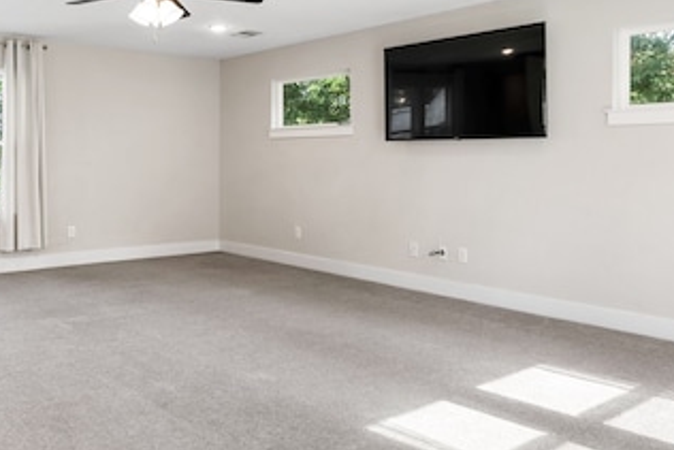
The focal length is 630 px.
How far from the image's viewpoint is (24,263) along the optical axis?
6.53 m

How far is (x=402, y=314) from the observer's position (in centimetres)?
523

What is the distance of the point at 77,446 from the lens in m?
2.65

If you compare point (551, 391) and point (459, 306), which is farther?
point (459, 306)

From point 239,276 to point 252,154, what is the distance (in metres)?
1.87

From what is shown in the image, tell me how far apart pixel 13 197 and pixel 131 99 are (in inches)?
74.3

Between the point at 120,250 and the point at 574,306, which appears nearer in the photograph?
the point at 574,306

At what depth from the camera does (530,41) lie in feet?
16.9

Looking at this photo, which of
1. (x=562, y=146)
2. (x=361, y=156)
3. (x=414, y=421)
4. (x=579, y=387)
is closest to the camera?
(x=414, y=421)

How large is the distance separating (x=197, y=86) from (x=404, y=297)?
403 centimetres

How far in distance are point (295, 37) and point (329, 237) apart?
2.23 meters

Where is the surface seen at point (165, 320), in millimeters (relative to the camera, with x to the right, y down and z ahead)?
(-1319, 726, 4726)

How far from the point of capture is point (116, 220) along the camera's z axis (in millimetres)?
7347

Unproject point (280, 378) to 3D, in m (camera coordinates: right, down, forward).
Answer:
(-0.34, 0.85, 3.64)

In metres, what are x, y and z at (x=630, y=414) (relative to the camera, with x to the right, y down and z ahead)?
(1.36, 0.89, 3.44)

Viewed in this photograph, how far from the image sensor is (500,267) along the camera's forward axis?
562cm

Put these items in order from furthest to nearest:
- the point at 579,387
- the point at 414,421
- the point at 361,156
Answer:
the point at 361,156 → the point at 579,387 → the point at 414,421

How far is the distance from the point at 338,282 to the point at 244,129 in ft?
8.54

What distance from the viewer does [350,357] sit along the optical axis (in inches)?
161

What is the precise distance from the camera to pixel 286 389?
3479 millimetres

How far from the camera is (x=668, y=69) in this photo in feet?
15.5

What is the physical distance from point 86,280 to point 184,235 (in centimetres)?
207
